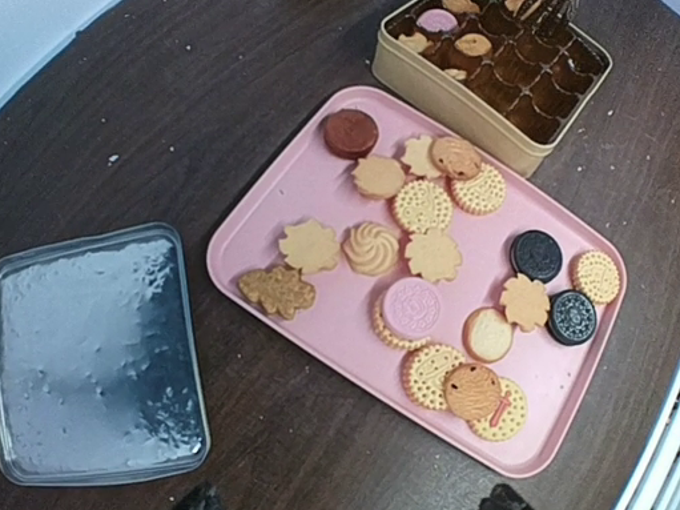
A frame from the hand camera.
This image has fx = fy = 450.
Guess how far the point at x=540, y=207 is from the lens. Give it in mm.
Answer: 361 mm.
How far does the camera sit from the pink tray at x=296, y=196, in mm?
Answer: 351 mm.
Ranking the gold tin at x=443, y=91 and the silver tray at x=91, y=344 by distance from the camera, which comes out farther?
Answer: The gold tin.
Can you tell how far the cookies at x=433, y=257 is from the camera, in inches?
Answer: 12.9 in.
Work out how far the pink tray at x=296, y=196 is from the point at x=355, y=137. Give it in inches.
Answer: 2.7 in.
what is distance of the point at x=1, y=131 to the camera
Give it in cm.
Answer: 36.0 cm.
